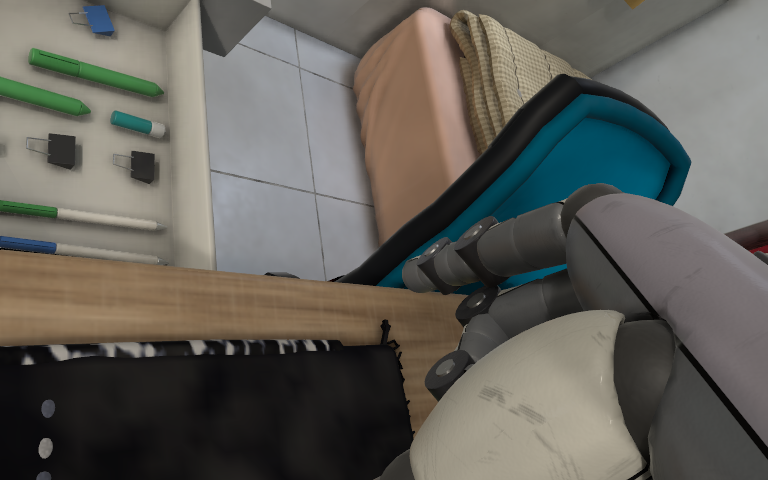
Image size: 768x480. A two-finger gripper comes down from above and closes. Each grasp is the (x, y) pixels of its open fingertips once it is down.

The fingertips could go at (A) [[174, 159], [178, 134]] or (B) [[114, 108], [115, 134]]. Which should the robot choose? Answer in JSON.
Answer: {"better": "B", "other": "misses"}

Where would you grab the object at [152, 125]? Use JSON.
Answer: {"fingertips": [[135, 143], [136, 112]]}

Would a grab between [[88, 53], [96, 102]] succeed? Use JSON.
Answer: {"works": true}

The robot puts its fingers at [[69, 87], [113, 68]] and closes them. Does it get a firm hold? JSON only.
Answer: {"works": false, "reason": "slips"}

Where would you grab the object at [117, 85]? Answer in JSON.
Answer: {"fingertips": [[98, 63], [99, 95]]}

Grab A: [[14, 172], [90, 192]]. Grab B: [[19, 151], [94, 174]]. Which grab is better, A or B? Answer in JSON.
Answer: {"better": "B", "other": "misses"}

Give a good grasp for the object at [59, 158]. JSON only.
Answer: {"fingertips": [[32, 146], [85, 158]]}

